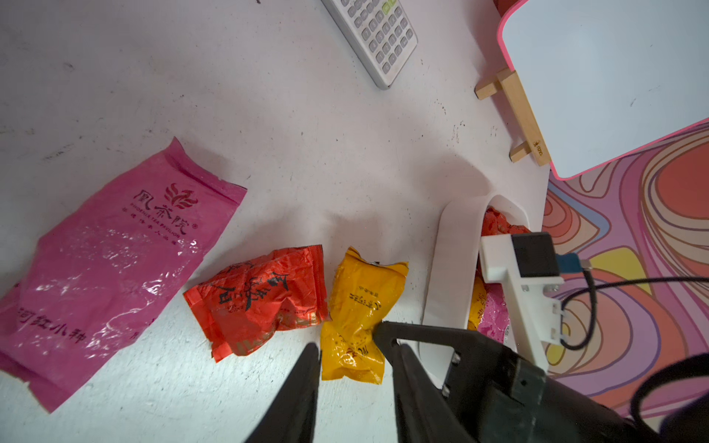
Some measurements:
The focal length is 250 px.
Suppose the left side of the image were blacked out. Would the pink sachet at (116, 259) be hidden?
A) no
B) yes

B

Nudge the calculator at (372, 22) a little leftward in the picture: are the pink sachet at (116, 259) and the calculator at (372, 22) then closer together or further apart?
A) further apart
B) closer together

B

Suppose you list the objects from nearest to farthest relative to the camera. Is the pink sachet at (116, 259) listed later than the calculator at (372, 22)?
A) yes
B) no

B

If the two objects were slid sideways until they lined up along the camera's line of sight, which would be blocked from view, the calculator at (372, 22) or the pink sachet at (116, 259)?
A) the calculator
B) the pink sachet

A

